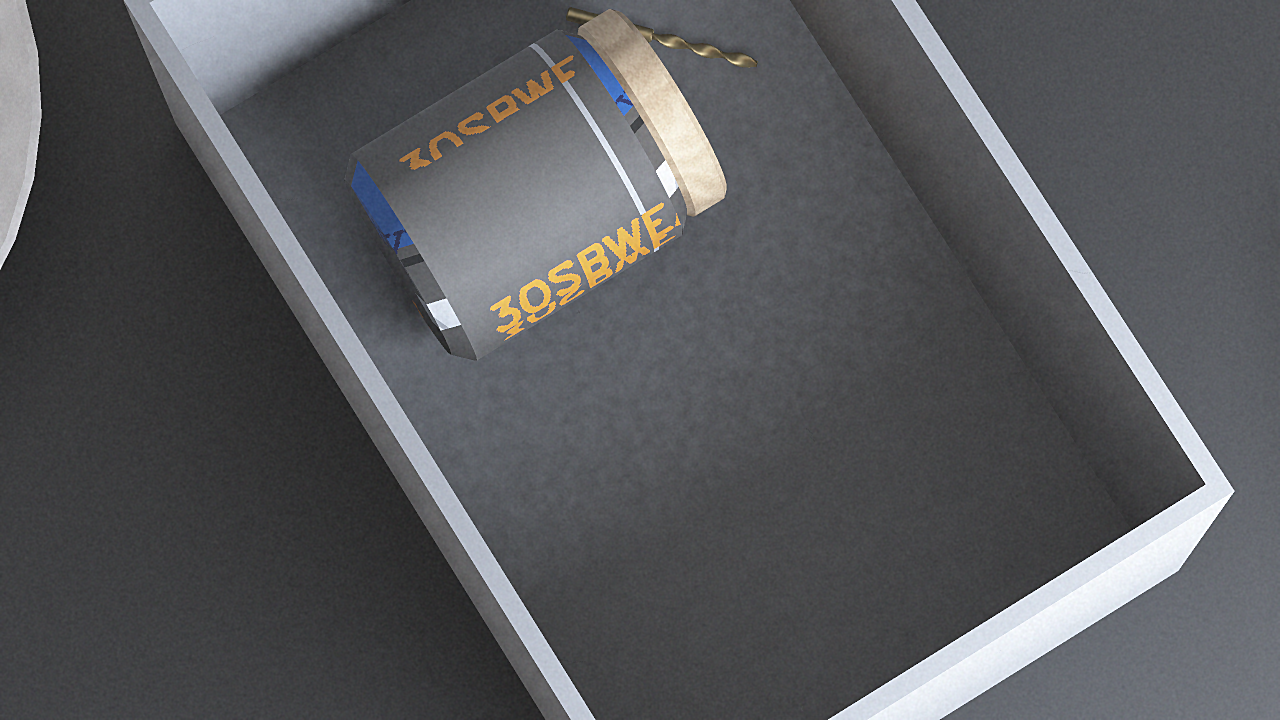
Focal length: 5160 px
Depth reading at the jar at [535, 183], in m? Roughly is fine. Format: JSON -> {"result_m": 1.6}
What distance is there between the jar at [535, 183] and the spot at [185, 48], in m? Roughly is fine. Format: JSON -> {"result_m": 0.1}
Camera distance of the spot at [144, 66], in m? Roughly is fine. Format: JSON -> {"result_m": 1.7}
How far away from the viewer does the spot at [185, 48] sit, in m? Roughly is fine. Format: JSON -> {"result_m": 1.6}
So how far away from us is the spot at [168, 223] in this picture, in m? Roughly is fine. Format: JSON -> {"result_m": 1.7}
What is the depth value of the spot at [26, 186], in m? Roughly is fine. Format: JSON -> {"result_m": 1.7}
